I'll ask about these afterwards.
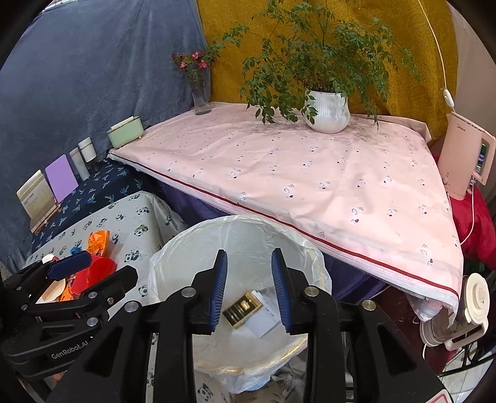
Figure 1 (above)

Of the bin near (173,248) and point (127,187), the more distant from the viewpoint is point (127,187).
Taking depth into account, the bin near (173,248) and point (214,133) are 19.3 inches apart.
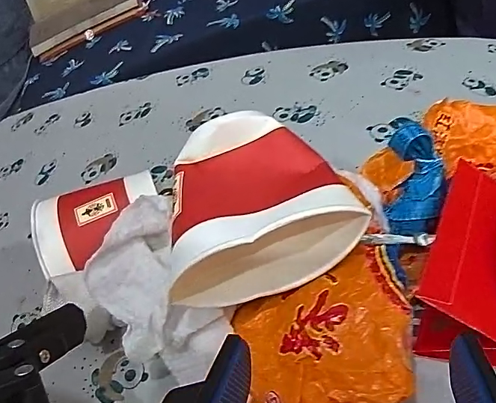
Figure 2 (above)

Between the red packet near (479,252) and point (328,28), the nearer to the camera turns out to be the red packet near (479,252).
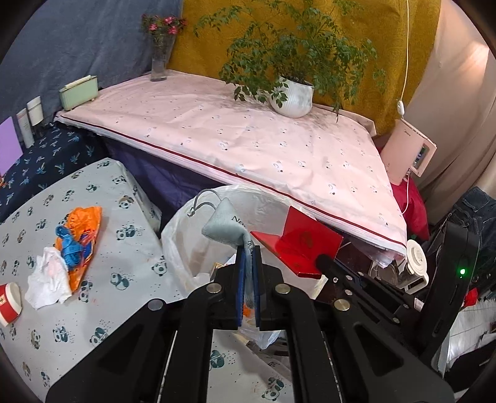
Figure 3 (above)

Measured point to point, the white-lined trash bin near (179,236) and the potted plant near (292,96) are 22.0 inches apart.
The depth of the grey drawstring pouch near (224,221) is 5.3 inches.
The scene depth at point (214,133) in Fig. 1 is 25.7 inches.
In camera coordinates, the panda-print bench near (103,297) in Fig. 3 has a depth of 7.1 inches.
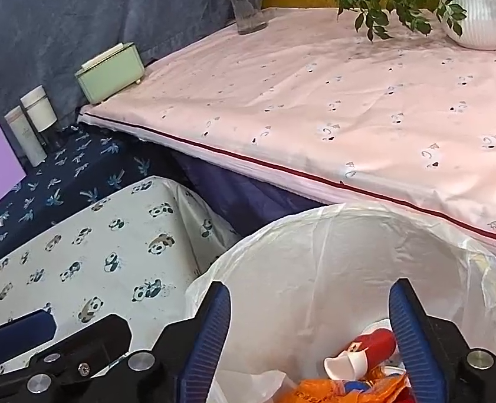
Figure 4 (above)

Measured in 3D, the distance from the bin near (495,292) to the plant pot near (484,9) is 18.6 inches.
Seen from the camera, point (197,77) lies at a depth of 32.3 inches.
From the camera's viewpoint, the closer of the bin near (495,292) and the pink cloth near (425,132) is the bin.
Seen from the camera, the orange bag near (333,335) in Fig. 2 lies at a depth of 6.8 inches.
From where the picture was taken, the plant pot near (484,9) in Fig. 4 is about 16.9 inches away.
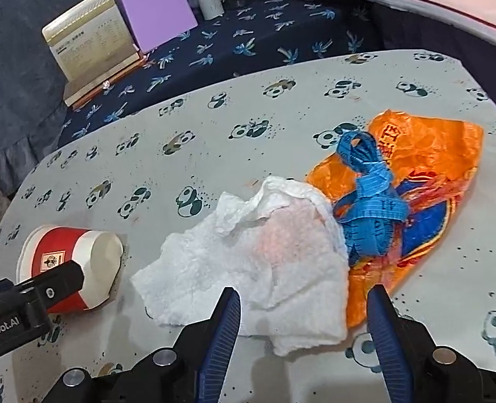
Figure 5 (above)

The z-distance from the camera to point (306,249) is 6.1 inches.
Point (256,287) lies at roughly 6.2 inches from the camera.
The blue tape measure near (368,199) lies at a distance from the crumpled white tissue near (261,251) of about 2.5 inches.
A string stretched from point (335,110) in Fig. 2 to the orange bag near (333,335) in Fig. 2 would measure 8.6 inches.
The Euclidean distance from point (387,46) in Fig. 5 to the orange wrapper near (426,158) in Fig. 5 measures 23.7 inches.
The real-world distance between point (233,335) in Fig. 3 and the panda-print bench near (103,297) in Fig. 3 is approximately 7.4 inches.
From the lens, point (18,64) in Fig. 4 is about 35.2 inches away.
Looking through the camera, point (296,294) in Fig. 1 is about 3.1 inches away.
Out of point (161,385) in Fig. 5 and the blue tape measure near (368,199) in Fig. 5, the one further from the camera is the blue tape measure near (368,199) in Fig. 5.
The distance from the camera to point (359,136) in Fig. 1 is 20.1 inches.
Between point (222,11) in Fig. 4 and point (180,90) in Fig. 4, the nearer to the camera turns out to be point (180,90) in Fig. 4.
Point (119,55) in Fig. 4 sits 36.1 inches from the camera.
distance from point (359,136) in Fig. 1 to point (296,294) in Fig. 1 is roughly 23.8 inches
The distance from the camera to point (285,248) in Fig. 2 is 7.5 inches.
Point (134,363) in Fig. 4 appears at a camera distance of 3.1 inches.
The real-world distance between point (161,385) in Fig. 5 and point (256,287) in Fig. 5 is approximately 3.7 inches.
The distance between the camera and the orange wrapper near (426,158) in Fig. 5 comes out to 6.8 inches.
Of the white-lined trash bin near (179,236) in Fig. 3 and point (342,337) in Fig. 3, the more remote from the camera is the white-lined trash bin near (179,236) in Fig. 3.
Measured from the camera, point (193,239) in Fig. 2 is 7.4 inches away.
